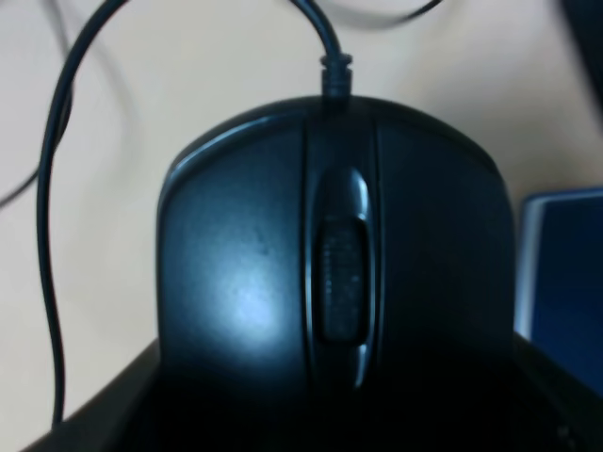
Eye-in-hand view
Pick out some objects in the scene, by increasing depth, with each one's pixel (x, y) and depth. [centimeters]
- black object: [357, 19], 25.6 cm
- black object: [584, 18], 25.9 cm
- dark blue notebook: [559, 308], 28.1 cm

